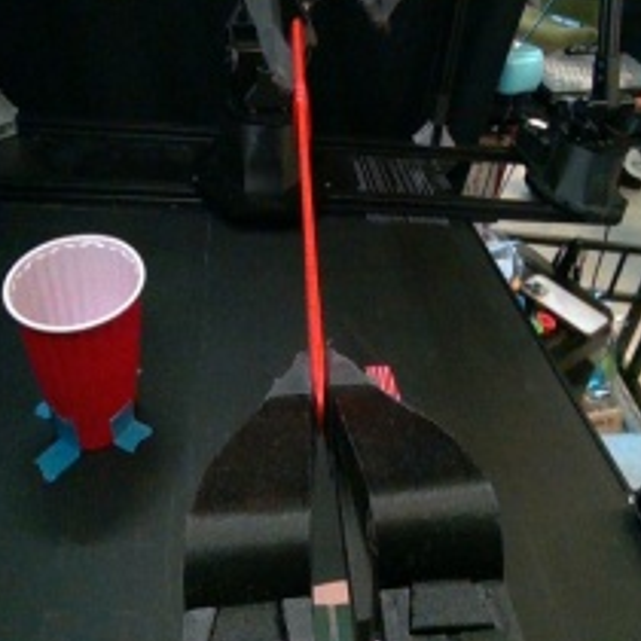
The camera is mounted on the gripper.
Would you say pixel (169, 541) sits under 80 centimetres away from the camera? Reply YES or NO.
YES
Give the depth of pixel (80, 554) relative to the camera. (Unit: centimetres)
34.4
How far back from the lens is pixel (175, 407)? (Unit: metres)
0.441
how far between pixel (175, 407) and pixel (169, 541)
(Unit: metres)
0.107
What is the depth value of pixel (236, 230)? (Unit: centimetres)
64.9
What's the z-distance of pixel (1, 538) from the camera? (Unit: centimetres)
34.3
